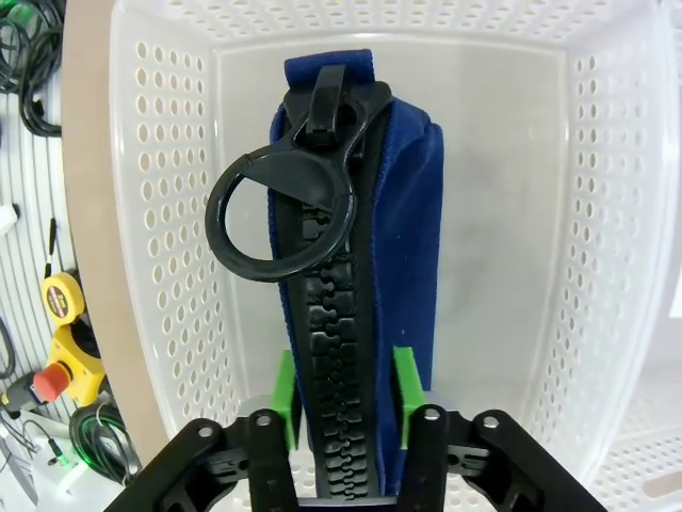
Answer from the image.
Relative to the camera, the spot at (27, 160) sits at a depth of 36.1cm.
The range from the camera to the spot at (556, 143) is 17.5cm.
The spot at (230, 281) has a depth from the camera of 21.8cm.
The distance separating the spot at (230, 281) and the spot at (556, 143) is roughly 19.6cm.
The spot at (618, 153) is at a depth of 13.4cm.
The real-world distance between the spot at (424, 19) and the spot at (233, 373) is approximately 22.5cm.
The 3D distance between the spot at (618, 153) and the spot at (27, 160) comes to 57.2cm.
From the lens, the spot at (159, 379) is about 15.6cm away.
